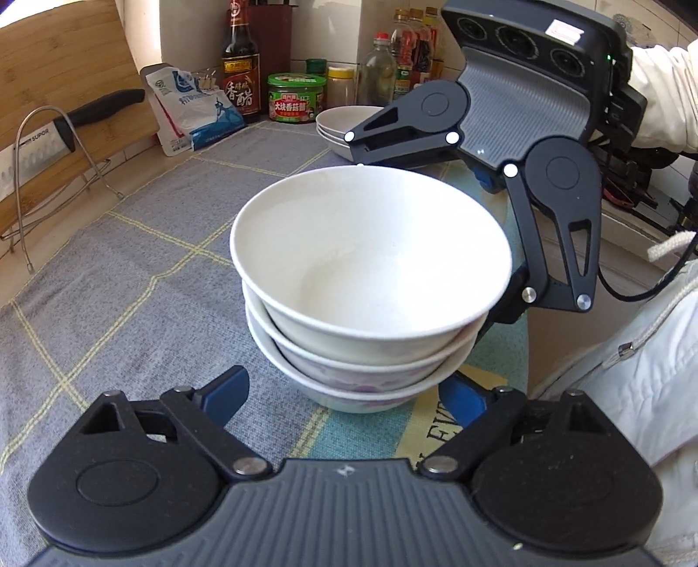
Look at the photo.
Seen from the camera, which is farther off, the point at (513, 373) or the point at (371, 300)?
The point at (513, 373).

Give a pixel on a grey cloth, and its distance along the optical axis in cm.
(143, 279), 21.8cm

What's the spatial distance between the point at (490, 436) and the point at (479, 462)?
Approximately 1.0cm.

